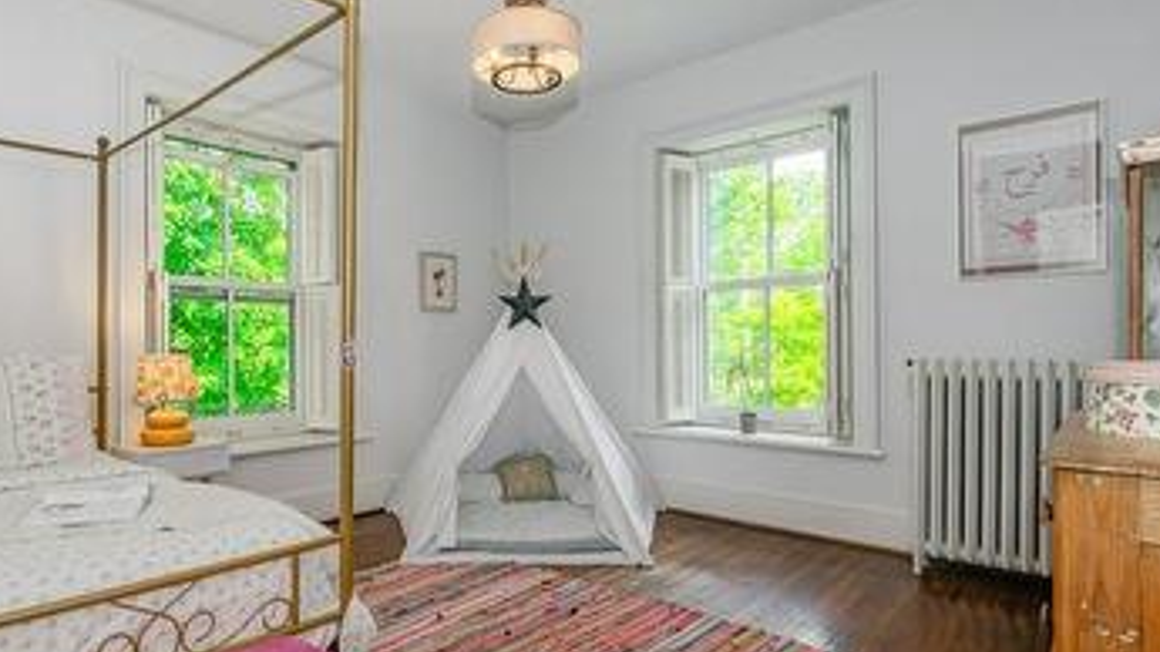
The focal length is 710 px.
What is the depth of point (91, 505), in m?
1.789
